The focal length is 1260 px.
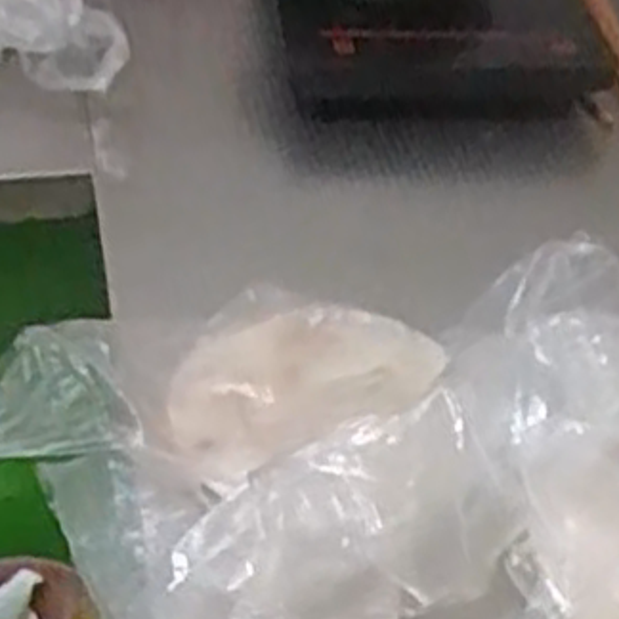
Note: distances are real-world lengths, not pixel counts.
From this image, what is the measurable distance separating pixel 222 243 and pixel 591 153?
12.80 inches

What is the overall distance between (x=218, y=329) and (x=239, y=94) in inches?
13.80

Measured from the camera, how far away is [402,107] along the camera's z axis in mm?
1050

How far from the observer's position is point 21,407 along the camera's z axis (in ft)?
2.276

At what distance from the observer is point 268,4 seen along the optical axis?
1142mm

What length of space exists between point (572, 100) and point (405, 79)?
5.45 inches

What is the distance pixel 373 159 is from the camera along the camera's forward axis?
1.047m

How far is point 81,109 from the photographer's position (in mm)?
1050

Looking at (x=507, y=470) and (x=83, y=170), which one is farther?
(x=83, y=170)

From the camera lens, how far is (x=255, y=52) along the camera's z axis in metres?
1.116

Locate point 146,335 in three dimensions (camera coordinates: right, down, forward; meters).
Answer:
(-0.098, 0.016, 0.775)

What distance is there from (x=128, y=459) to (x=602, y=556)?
26.8 centimetres

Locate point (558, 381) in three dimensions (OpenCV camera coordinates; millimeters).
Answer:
(130, 37, 646)

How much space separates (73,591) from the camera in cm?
129.8

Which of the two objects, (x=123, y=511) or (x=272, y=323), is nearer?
(x=123, y=511)

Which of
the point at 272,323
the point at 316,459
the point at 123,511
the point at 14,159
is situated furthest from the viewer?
the point at 14,159

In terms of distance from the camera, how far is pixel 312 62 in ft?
3.422

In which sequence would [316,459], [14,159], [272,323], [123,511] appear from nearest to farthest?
1. [316,459]
2. [123,511]
3. [272,323]
4. [14,159]

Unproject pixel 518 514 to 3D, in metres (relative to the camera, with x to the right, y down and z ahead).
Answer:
(0.109, 0.107, 0.644)

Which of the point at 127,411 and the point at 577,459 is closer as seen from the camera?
the point at 577,459

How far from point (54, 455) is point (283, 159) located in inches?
16.35

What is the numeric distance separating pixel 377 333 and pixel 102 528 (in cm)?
22.2

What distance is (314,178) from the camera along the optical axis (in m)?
1.041
